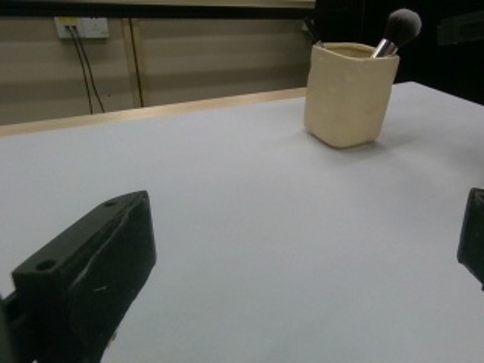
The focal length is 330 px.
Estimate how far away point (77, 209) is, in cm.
27.0
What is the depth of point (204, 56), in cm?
155.3
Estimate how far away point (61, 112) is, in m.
1.317
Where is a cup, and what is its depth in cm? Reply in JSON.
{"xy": [350, 80], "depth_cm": 34.9}
